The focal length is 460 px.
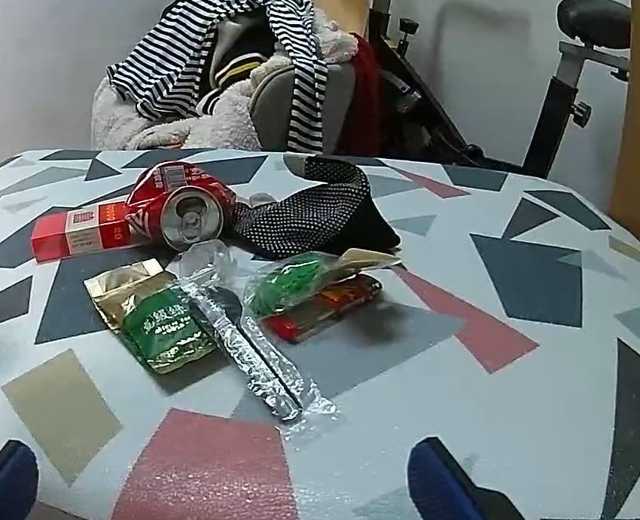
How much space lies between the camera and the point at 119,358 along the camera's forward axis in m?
0.243

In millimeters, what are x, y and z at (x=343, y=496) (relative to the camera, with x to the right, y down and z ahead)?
(13, 95, 173)

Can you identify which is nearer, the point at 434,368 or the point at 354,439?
the point at 354,439

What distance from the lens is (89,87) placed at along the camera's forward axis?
3.665ft

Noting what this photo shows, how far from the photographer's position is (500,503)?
0.084 m

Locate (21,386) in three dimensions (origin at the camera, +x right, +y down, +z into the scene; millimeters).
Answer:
(-165, 69, 213)

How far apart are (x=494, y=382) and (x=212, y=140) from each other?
0.705 meters

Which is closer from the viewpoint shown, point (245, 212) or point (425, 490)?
point (425, 490)

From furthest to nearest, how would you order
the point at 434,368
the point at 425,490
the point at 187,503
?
the point at 434,368
the point at 187,503
the point at 425,490

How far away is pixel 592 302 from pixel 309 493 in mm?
274

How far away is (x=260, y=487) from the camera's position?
0.175 metres

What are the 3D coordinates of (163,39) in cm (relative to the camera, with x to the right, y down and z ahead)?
(-34.7, -54.2, 98.3)

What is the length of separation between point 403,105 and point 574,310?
0.989 metres

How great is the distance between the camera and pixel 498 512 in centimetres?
8.0

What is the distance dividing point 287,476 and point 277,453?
0.045 ft

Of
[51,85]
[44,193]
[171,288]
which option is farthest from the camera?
[51,85]

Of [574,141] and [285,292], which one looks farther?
[574,141]

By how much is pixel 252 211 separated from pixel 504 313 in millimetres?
216

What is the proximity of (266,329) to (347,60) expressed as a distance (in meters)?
0.845

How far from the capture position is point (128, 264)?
349 mm

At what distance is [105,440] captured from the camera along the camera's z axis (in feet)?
0.620

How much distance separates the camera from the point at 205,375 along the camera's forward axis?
23.5cm

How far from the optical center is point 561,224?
46.7cm
